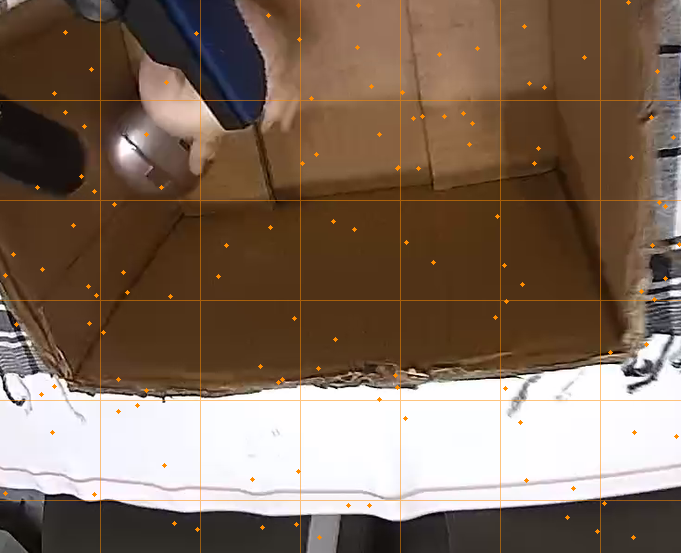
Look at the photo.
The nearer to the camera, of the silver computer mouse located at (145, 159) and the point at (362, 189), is the silver computer mouse located at (145, 159).
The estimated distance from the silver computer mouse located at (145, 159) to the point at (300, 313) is 113 millimetres.
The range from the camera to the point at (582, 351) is 174 millimetres.
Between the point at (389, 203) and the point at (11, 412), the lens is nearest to the point at (389, 203).
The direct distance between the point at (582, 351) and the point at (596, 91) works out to 89 millimetres.
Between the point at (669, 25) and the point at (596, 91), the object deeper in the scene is the point at (669, 25).
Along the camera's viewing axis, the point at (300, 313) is 229 millimetres out.
